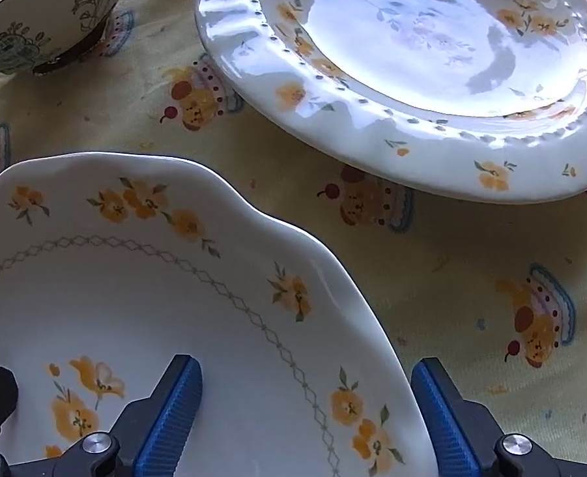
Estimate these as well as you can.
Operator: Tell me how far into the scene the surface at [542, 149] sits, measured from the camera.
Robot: The surface at [542, 149] has a depth from the camera of 11.5 centimeters.
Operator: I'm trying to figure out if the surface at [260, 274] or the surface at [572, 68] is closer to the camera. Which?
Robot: For the surface at [260, 274] versus the surface at [572, 68], closer to the camera is the surface at [260, 274].
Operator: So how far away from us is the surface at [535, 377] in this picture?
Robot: In camera coordinates, the surface at [535, 377] has a depth of 12.3 centimeters.
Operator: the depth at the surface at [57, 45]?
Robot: Looking through the camera, the surface at [57, 45] is about 13.8 centimeters away.
